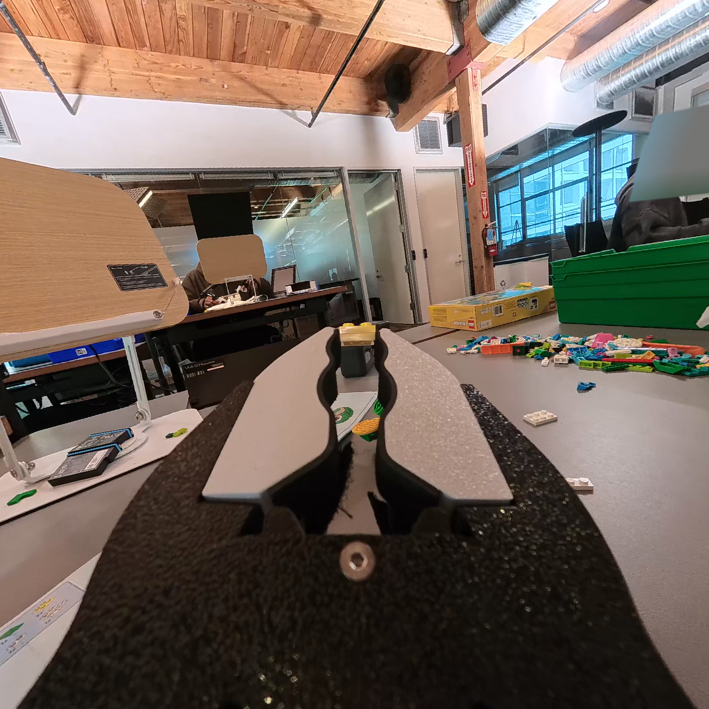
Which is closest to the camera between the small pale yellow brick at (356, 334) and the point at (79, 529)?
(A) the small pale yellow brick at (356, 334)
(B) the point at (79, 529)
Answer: A
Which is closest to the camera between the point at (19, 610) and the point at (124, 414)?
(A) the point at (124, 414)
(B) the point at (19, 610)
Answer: B
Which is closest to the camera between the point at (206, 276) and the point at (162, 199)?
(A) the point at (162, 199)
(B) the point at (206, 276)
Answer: B
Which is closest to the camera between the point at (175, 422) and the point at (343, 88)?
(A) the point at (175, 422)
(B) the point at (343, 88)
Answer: A
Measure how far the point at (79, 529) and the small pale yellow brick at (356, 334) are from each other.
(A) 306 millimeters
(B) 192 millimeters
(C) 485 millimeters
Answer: A
